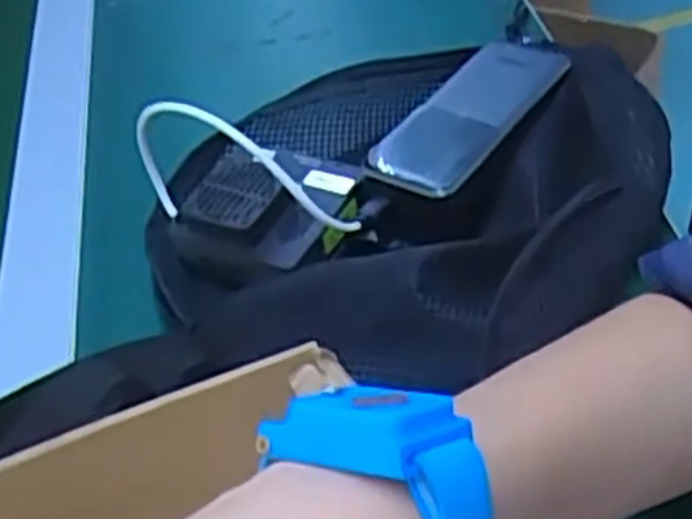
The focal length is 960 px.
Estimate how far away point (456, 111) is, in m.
0.488
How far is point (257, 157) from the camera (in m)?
0.436
